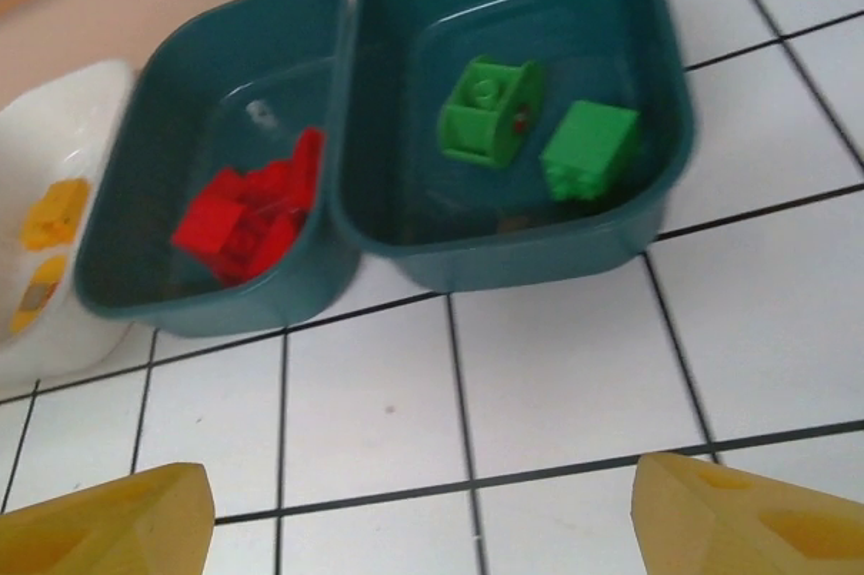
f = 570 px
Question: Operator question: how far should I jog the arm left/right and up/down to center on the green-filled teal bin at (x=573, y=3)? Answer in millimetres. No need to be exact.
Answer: 104 mm to the right; 72 mm up

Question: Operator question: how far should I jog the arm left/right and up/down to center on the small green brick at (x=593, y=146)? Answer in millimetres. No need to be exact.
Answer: 87 mm to the right; 10 mm up

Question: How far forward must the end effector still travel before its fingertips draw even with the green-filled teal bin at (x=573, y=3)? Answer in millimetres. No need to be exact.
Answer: 334 mm

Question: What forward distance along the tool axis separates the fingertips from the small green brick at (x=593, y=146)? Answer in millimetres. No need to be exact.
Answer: 203 mm

